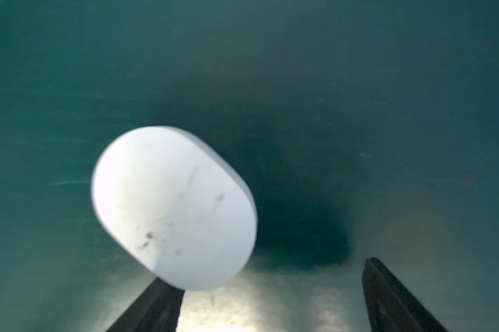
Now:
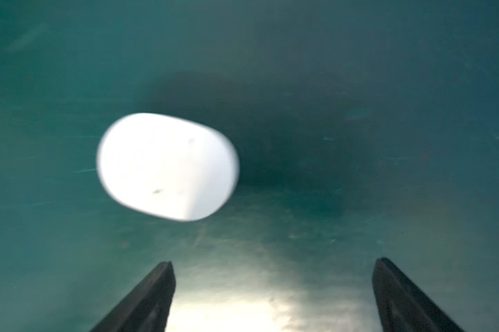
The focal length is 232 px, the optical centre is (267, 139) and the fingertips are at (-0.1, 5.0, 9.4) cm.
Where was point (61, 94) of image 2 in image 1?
[34, 84]
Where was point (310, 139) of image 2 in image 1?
[341, 155]
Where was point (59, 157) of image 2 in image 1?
[26, 164]
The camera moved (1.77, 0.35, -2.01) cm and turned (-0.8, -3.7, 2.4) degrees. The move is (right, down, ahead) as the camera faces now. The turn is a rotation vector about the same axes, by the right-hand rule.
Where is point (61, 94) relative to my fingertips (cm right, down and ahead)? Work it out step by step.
Same point in image 1: (34, 84)
Lens distortion: small
Without the rotation = (34, 84) rotated by (0.8, 3.7, -2.4) degrees = (60, 93)
Disparity in x = 60 − 61 = -1 px, too small to triangulate
Depth ≈ 12.4 cm
Right of the camera ≈ -11.1 cm
Down from the camera ≈ -2.2 cm
From the fingertips = (right, down, depth) − fingertips = (-11.1, -2.2, 12.4) − (-0.1, 5.0, 9.4) = (-11.0, -7.2, 3.0) cm
Between the fingers? no
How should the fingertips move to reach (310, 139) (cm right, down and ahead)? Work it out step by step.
Same point in image 1: (341, 155)
Lens distortion: small
Without the rotation = (341, 155) rotated by (0.8, 3.7, -2.4) degrees = (358, 149)
Disparity in x = 358 − 310 = 48 px
Pixels from centre = 358 − 267 = 91 px
Depth = (focal length × move right − pixels from centre × move ahead) ÷ disparity = (232 × 1.77 − 91 × (-2.01)) ÷ 48 = (410.64 − (-182.91)) ÷ 48 = 593.55 ÷ 48 = 12.4 cm
Right of the camera = (x − centre x) × depth ÷ focal length = (310 − 267) × 12.4 ÷ 232 = 2.3 cm
Down from the camera = (y − centre y) × depth ÷ focal length = (139 − 139) × 12.4 ÷ 232 = 0.0 cm
From the fingertips = (right, down, depth) − fingertips = (2.3, 0.0, 12.4) − (-0.1, 5.0, 9.4) = (2.4, -5.0, 3.0) cm
Between the fingers? no
